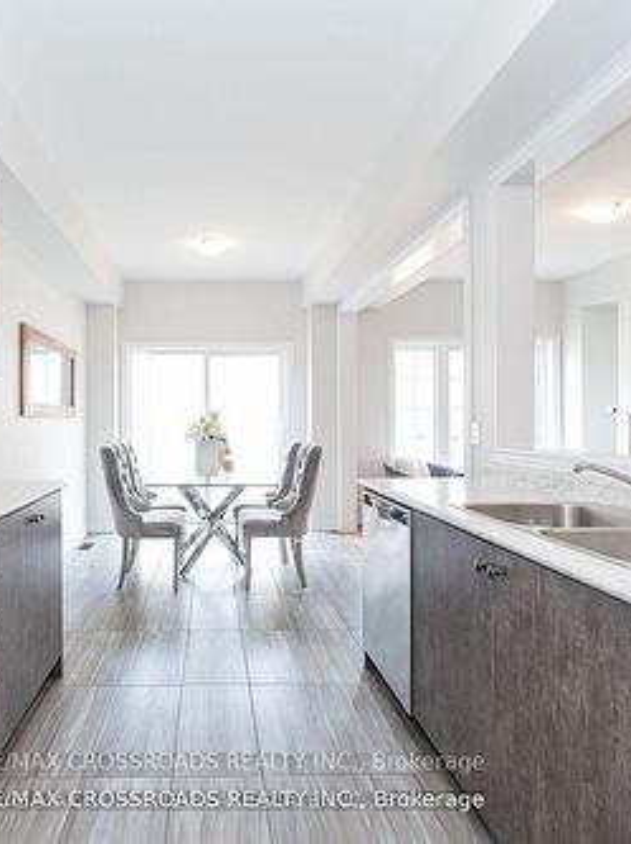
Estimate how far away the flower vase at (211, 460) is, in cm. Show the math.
Edges: (209, 438), (209, 478)
True span ≈ 31.7 cm
Apparent span = 478 - 438 = 40 px
Focal length ≈ 680 px
Distance = focal length · true span / apparent span = 680 · 31.7 / 40 = 538.9 cm
